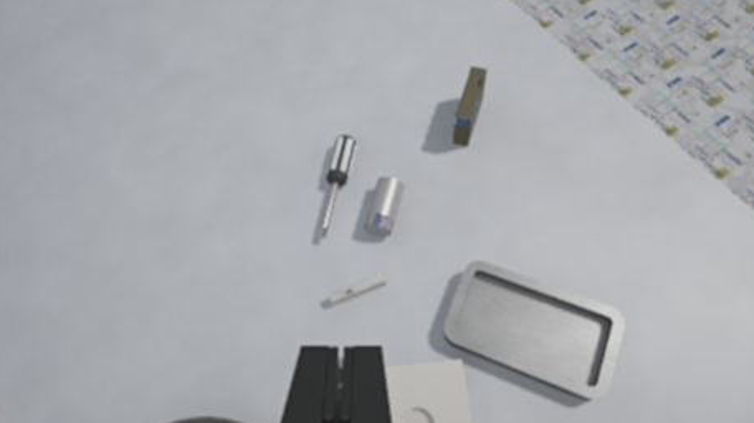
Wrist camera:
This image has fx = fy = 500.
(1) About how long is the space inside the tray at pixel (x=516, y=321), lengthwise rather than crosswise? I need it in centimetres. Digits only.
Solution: 11
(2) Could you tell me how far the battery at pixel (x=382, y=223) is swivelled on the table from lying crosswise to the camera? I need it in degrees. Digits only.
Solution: 75
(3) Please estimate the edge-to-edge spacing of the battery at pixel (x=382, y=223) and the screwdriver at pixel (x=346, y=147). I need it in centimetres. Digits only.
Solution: 3
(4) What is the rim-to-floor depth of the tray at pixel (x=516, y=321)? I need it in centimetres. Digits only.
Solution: 1
